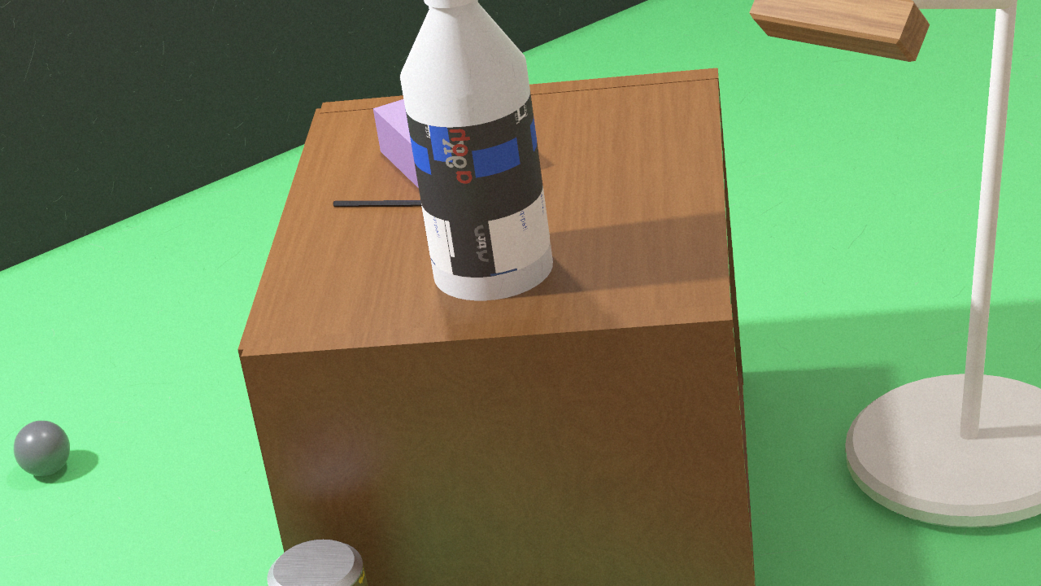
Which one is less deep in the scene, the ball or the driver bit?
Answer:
the driver bit
